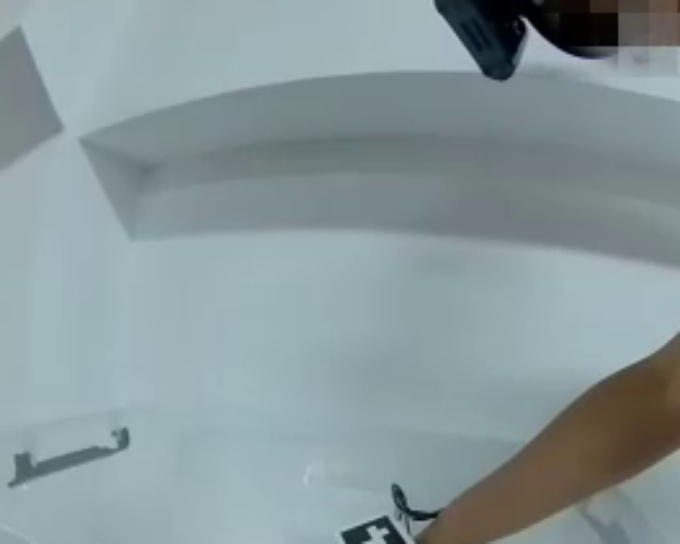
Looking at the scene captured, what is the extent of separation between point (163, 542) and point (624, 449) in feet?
2.632

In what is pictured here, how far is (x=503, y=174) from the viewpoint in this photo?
1.737ft

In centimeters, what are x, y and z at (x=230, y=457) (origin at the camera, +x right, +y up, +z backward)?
(-19.9, -29.3, -62.7)

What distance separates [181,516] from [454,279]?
63.8cm

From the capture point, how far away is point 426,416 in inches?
20.06

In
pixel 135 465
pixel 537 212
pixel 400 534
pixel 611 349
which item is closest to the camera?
pixel 400 534

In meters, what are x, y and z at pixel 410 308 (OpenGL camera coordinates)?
(0.096, -0.048, -0.548)

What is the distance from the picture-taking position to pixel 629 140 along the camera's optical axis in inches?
16.50

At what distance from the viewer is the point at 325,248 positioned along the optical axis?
62.0 centimetres

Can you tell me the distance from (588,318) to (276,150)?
54.8 centimetres

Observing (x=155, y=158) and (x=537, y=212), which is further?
(x=155, y=158)

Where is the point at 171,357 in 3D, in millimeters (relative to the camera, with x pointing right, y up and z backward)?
(-305, -135, -714)

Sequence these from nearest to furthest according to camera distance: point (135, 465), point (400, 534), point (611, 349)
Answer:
point (400, 534) → point (611, 349) → point (135, 465)

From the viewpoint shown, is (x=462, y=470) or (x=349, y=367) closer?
(x=462, y=470)

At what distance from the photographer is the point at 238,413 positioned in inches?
25.06

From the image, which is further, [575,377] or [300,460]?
[300,460]

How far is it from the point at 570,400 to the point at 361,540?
326 mm

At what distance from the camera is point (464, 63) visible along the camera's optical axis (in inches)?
16.60

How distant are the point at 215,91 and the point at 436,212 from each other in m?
0.342

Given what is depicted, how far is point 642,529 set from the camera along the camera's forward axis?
1.104ft

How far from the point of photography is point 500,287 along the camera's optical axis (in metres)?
0.501

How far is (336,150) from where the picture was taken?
2.113ft

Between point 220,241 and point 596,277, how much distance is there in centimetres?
59.0
